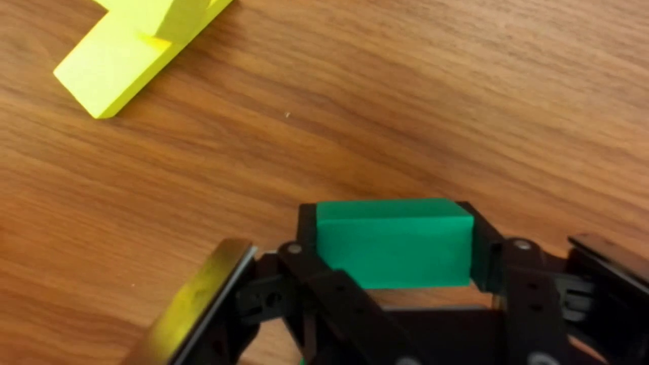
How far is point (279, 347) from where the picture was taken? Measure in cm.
That's 21.8 centimetres.
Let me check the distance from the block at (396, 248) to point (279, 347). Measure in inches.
Roughly 4.6 inches.
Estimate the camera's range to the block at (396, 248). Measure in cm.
I'd say 14.2 centimetres.
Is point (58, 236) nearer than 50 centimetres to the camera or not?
yes
